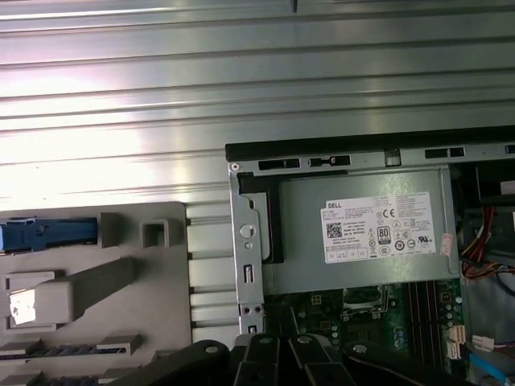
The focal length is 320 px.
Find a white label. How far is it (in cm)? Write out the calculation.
Pixel: (365, 228)
Edges: (323, 232), (432, 222)
Size in the image = √((432 − 323)² + (232 − 222)²) = 109 px
Actual size ≈ 7.6 cm
Depth = focal length × actual size ÷ size in the image = 320 × 7.6 ÷ 109 = 22.3 cm
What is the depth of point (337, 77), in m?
0.385
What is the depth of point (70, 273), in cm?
36.0
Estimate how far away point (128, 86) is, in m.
0.379
